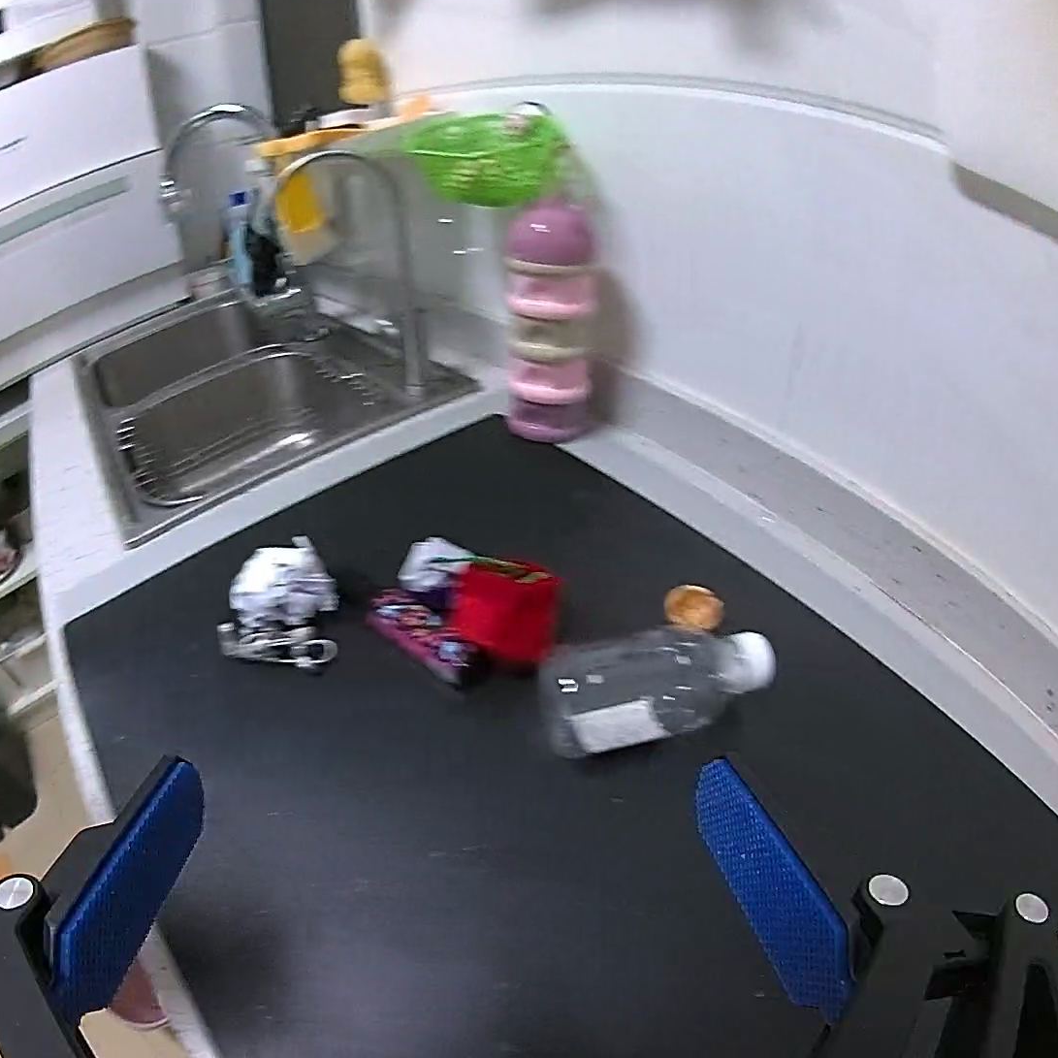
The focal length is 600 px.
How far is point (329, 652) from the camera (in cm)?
37.4
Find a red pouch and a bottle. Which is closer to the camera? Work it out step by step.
Red pouch: at (507, 603), depth ≈ 32.3 cm
Bottle: at (664, 683), depth ≈ 28.5 cm
Depths: 28.5 < 32.3
Closer: bottle
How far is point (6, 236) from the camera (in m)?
0.68
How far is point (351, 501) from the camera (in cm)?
48.9
